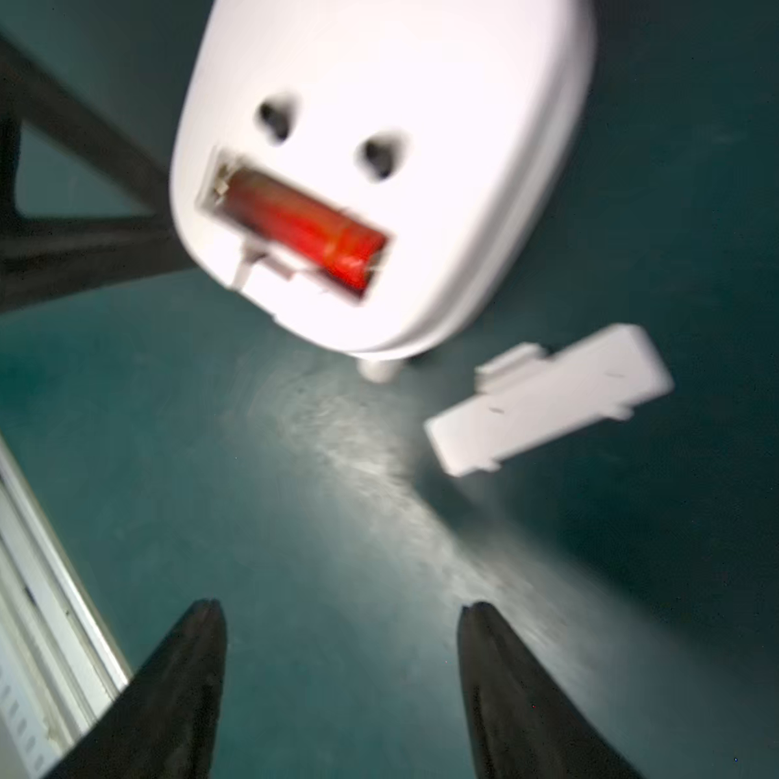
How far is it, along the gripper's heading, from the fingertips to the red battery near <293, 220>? The red battery near <293, 220> is 5.0 cm ahead.
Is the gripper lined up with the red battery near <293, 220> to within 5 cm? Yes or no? No
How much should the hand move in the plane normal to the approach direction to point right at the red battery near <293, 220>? The gripper should go 0.9 cm left and 7.3 cm up.
